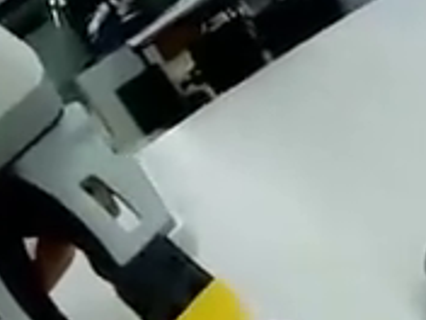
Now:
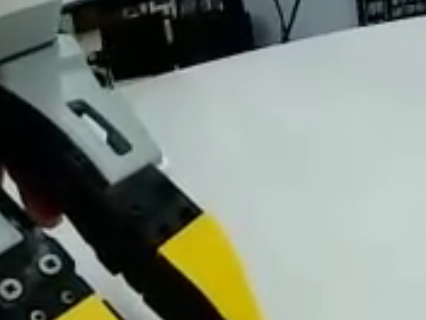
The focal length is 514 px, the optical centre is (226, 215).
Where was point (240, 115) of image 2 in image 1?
[372, 65]
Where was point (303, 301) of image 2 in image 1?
out of view
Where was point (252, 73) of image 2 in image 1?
[364, 31]
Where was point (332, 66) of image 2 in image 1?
out of view
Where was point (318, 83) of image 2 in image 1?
out of view
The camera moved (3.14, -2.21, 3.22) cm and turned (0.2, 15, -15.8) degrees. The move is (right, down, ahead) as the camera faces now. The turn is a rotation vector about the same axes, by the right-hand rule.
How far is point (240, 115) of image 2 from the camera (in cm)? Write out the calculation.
Same point in image 1: (372, 65)
Lens distortion: too large to triangulate
Depth ≈ 39.1 cm
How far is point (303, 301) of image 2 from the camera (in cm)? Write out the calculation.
Same point in image 1: out of view, so can't triangulate
Depth ≈ 19.0 cm
